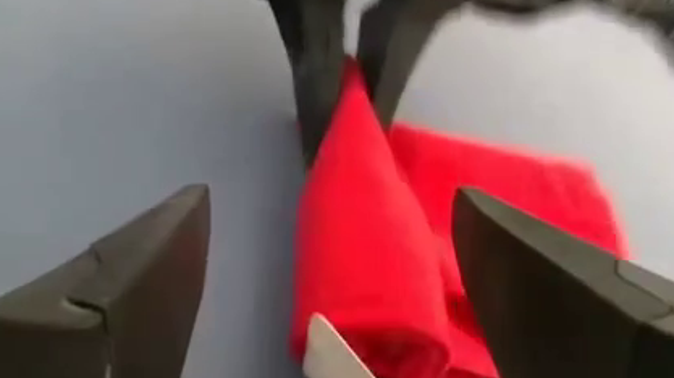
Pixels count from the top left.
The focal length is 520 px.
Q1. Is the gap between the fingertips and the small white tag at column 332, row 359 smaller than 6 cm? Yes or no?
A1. yes

